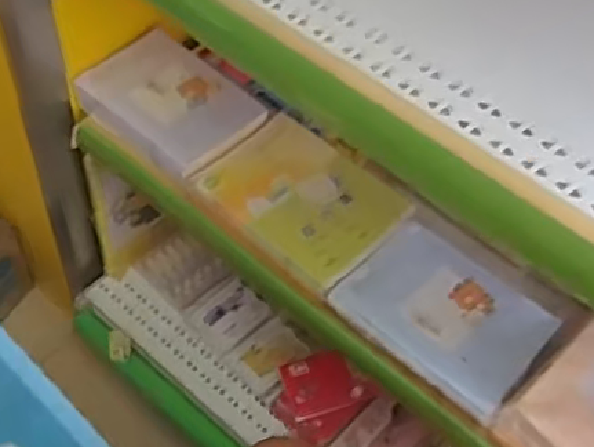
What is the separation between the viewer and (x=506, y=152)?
1.704ft

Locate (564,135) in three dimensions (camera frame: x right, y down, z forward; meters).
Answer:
(0.262, -0.086, 0.792)

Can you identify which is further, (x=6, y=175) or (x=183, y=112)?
(x=6, y=175)

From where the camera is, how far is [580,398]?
677 millimetres

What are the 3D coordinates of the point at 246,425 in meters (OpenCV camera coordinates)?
(-0.065, 0.256, 1.002)

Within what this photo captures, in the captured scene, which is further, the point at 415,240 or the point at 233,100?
the point at 233,100

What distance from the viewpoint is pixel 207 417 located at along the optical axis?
1019mm

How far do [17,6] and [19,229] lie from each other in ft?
1.593

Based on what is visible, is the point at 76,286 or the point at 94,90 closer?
the point at 94,90

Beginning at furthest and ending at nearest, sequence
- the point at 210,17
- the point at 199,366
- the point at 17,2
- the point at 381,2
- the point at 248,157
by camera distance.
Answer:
the point at 199,366
the point at 381,2
the point at 248,157
the point at 17,2
the point at 210,17

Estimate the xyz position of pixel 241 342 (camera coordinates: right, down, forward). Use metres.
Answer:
(-0.074, 0.160, 1.061)

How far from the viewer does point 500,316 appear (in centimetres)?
73.4

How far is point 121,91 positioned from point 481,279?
16.30 inches

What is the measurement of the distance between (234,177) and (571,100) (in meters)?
0.338

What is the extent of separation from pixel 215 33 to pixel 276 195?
239 millimetres

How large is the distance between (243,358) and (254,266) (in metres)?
0.285

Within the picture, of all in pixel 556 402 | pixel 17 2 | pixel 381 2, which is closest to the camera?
pixel 556 402

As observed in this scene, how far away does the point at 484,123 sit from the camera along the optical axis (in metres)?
0.535

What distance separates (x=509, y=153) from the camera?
1.703ft

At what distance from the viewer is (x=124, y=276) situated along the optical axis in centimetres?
110.9

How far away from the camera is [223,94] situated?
86.8 cm

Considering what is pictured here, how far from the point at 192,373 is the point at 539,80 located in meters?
0.559

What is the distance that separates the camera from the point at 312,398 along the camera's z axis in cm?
97.5
